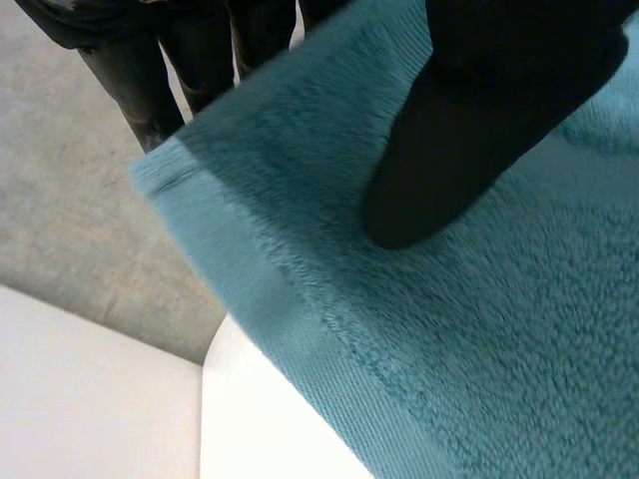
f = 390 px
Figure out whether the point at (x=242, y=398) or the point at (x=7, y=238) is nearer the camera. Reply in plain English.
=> Of the point at (x=7, y=238) and the point at (x=242, y=398), the camera is closer to the point at (x=242, y=398).
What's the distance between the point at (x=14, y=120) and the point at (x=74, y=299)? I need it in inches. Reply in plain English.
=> From the point at (x=14, y=120) to the point at (x=74, y=299) it is 8.5 inches.
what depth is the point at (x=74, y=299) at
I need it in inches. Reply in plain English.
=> The camera sees the point at (x=74, y=299) at a depth of 19.1 inches.
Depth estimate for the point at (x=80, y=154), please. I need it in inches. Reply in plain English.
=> The distance from the camera to the point at (x=80, y=154) is 17.9 inches.
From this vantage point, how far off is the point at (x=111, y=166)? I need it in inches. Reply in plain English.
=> The point at (x=111, y=166) appears at a camera distance of 18.3 inches.
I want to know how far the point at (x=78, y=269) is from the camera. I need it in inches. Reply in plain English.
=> Measured from the camera, the point at (x=78, y=269) is 18.9 inches away.
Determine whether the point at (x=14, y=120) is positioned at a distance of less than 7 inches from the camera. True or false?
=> false
